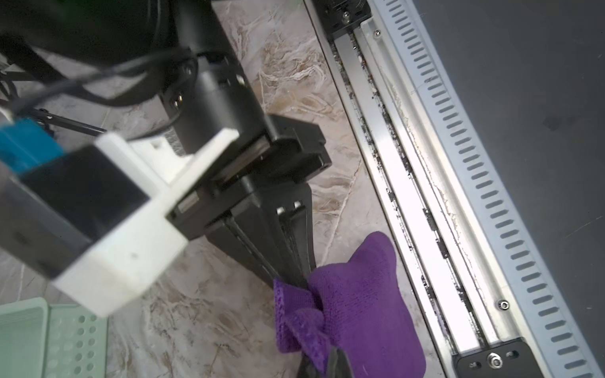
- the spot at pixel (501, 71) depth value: 314 mm
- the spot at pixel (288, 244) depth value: 167 mm
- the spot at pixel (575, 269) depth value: 234 mm
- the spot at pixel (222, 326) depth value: 340 mm
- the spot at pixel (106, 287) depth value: 90 mm
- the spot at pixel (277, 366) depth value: 303 mm
